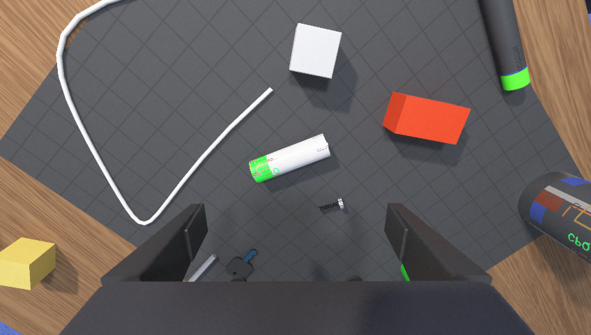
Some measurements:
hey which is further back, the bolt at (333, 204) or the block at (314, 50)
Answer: It would be the bolt.
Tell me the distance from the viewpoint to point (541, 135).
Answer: It's about 25.9 cm away.
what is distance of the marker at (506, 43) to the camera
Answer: 21.2 cm or so.
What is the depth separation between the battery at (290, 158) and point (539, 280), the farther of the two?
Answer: It's 9.6 cm farther away.
